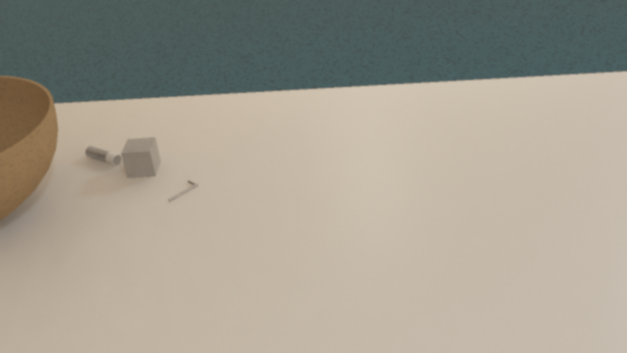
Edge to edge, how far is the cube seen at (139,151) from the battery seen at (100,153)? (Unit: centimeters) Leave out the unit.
1.5
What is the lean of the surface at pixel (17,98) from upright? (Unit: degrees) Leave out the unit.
9
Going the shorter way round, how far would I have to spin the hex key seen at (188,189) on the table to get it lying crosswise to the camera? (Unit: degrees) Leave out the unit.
47
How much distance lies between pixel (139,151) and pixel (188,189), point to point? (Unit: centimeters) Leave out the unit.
7.8
